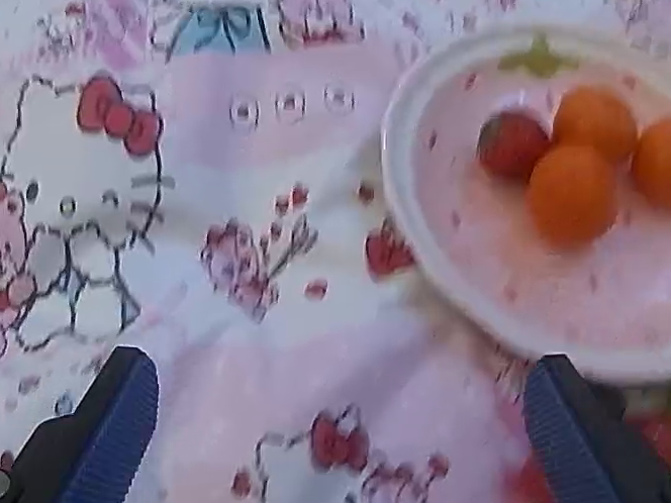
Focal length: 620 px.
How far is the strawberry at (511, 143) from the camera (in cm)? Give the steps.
Real size ≈ 3.3 cm
Edge pixels: (491, 175), (531, 114)
Apparent size = sqrt((531 - 491)^2 + (175 - 114)^2) = 73 px
Depth = focal length * real size / apparent size = 620 * 3.3 / 73 = 28.0 cm
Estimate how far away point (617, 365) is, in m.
0.211
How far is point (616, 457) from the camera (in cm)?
8.0
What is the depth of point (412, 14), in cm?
32.8
